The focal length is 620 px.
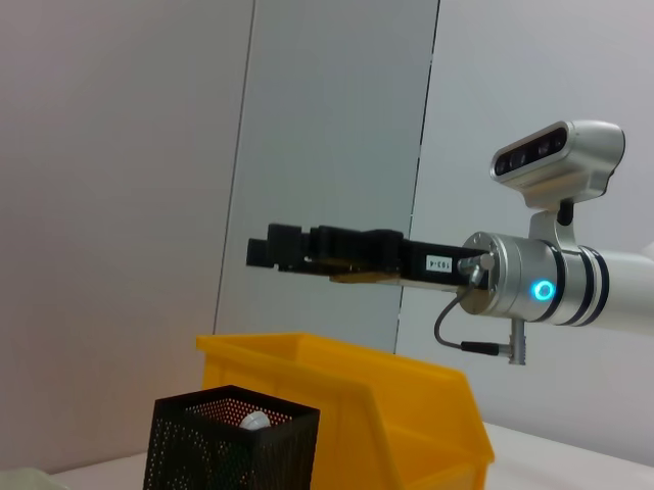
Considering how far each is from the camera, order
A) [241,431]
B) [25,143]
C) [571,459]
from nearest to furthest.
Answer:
[241,431]
[25,143]
[571,459]

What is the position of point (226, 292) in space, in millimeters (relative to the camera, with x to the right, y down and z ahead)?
(-99, 47, 656)

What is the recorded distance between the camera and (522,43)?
91.8 cm

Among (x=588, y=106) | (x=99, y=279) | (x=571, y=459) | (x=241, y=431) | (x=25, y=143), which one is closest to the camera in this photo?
(x=241, y=431)

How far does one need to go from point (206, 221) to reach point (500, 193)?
0.478m

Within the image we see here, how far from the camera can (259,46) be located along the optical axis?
2.190 feet

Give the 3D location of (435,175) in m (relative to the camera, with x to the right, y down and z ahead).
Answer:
(0.179, -0.113, 0.964)

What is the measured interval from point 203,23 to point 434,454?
1.469 feet

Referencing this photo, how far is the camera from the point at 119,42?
0.528m

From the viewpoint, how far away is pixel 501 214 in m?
0.910

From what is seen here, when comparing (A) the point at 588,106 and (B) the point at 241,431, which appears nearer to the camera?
(B) the point at 241,431

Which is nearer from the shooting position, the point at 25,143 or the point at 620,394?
the point at 25,143

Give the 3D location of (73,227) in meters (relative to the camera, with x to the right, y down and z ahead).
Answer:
(-0.201, -0.017, 0.509)

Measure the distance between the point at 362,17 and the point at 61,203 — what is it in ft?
1.625

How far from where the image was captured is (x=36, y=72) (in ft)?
1.555

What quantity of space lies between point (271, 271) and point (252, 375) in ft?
0.761

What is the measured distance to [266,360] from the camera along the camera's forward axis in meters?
0.480

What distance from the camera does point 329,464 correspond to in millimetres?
440

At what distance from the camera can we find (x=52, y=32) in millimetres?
481

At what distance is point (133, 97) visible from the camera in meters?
0.544

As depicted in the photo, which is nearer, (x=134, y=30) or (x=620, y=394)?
(x=134, y=30)

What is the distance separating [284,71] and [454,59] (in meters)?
0.373

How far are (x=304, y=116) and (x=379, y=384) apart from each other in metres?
0.336
